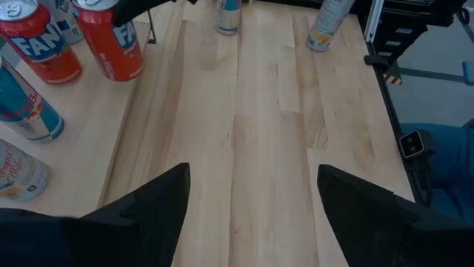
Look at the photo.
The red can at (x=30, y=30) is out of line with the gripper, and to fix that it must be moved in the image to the right.
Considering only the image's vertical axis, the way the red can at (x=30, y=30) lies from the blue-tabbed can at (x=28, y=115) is up.
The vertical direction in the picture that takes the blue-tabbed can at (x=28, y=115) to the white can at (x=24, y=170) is down.
